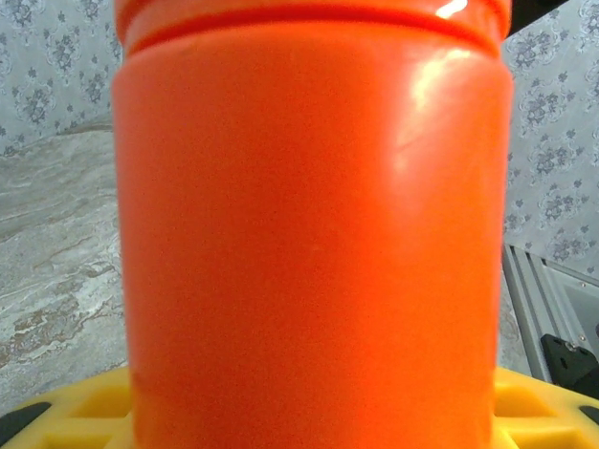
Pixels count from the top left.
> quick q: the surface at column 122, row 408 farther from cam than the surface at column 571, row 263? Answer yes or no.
No
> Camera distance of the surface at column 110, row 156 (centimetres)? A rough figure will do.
54 cm
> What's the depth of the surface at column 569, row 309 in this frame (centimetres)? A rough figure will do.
56 cm
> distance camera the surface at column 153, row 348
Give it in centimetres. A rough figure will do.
5 cm
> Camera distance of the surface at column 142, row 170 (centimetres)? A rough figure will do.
5 cm
